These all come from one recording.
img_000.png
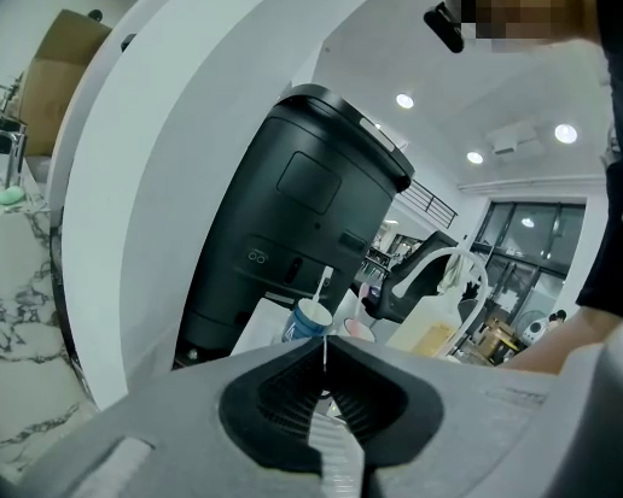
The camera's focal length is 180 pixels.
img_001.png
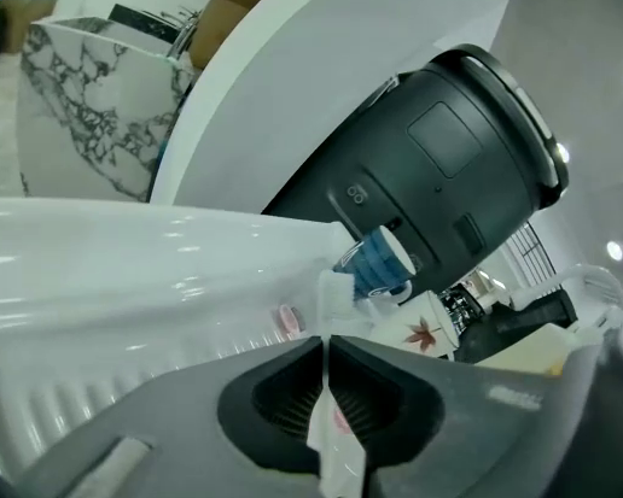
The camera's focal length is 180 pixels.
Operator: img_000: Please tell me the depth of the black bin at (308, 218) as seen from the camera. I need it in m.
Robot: 0.507
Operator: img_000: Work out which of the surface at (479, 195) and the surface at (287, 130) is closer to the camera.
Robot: surface at (287, 130)
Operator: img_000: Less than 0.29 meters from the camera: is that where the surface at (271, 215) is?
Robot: No
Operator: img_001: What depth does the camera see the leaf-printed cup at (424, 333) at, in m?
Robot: 0.162
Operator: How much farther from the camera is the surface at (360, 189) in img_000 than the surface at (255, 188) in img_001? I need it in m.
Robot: 0.112
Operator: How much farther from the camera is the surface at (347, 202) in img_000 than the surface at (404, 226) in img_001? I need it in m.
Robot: 0.124
